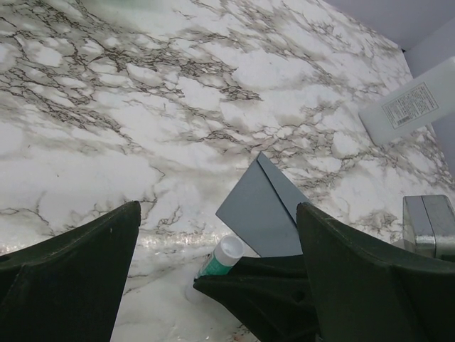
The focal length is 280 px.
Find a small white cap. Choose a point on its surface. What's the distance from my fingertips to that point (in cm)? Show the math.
Where the fingertips would meet: pixel (217, 209), depth ≈ 14.9 cm
Small white cap: pixel (228, 252), depth ≈ 19.8 cm
Forward = object depth - fingertip depth = 19.8 - 14.9 = 4.9 cm
Right of the fingertips ≈ 0.6 cm
Down from the fingertips ≈ 3.7 cm
Straight-line distance = √(forward² + right² + down²) = √(4.9² + 0.6² + 3.7²) = 6.2 cm
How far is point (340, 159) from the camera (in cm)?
44.3
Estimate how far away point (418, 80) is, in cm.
43.3
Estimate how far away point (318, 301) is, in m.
0.116
